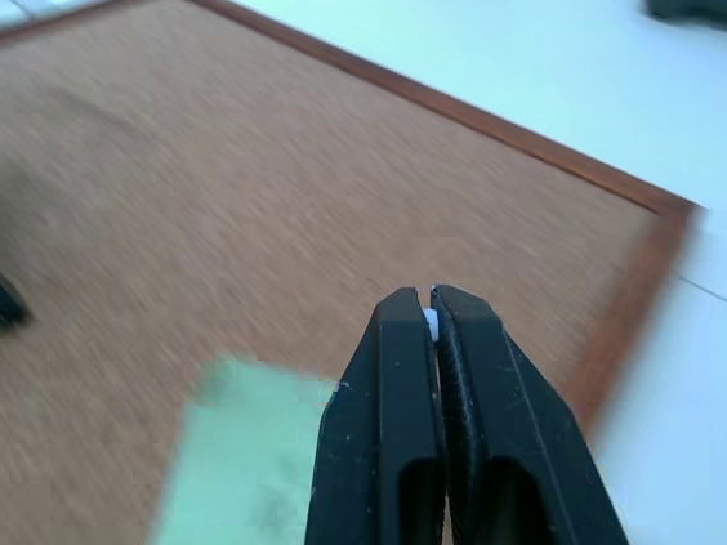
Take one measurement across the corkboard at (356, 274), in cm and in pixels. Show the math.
Real span ≈ 25.7 cm
Edge pixels: (5, 274), (665, 274)
Span in the image = 665 - 5 = 660 px
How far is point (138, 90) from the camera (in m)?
0.277
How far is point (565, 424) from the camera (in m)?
0.064
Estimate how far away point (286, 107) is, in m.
0.276
